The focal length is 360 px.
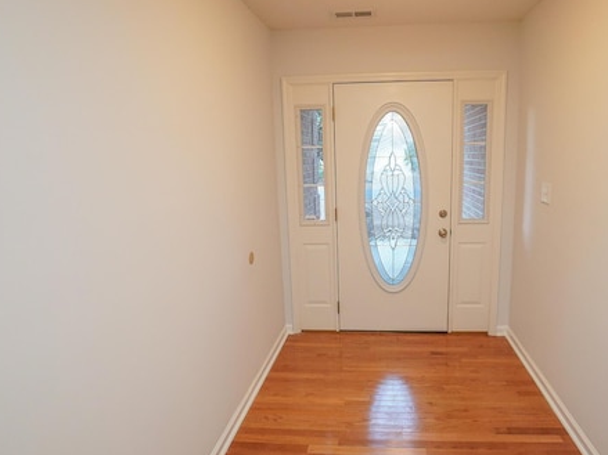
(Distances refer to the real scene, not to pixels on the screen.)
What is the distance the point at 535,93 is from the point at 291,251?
2081 millimetres

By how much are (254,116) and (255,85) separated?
0.22 meters

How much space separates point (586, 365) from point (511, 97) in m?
1.83

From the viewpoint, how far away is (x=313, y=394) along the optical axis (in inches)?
90.2

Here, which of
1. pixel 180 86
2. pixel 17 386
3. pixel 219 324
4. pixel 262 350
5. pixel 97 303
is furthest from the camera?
pixel 262 350

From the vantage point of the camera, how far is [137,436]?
1.33m

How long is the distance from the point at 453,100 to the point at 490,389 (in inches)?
78.9

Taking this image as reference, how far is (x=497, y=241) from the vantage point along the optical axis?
103 inches

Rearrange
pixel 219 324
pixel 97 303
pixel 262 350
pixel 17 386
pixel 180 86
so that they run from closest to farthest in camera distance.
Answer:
pixel 17 386 < pixel 97 303 < pixel 180 86 < pixel 219 324 < pixel 262 350

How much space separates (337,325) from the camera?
3.06 m

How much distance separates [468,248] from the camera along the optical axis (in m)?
2.72

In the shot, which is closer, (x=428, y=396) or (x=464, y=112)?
(x=428, y=396)

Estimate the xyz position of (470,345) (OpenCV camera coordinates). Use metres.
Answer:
(1.30, 0.91, 2.66)

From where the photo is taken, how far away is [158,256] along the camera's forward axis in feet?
4.74

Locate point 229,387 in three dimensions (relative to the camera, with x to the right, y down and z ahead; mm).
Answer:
(-376, 855, 2038)

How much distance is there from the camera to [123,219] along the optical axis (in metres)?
1.26

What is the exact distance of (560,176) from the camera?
5.98 feet

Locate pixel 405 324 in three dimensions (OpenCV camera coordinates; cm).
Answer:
(86, 81, 294)

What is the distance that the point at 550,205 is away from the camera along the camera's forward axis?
1.94 meters

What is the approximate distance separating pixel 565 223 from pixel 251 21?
2226 millimetres

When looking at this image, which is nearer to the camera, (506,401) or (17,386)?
(17,386)

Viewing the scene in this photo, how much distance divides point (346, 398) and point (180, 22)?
2.13 meters

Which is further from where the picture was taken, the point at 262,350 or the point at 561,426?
the point at 262,350
